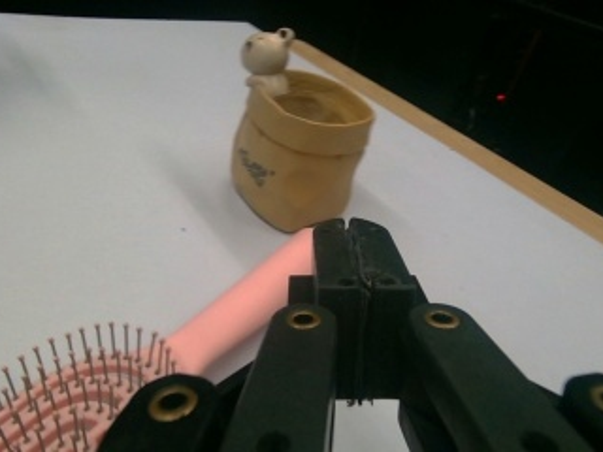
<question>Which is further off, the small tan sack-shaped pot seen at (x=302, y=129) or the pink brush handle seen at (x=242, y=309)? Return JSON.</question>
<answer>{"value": "small tan sack-shaped pot"}</answer>
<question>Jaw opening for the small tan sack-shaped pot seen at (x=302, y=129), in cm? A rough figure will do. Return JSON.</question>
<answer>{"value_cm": 7}</answer>
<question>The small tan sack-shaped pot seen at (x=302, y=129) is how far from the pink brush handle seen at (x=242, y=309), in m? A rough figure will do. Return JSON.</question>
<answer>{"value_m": 0.10}</answer>
